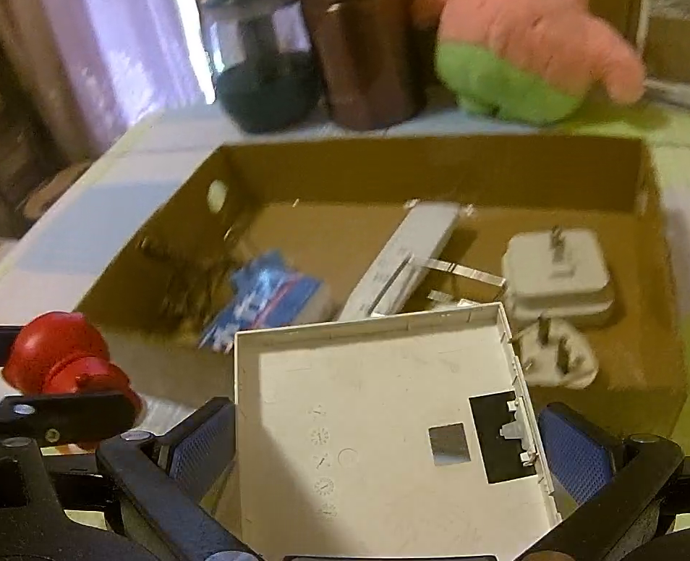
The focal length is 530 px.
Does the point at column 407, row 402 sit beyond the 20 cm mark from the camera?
no

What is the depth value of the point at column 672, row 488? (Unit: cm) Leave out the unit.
7.4

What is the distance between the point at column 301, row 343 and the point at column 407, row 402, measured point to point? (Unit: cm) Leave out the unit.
3.5

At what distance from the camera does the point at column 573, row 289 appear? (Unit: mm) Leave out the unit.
279

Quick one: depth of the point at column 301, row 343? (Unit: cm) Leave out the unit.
15.8

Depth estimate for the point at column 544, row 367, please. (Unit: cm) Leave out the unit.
25.2

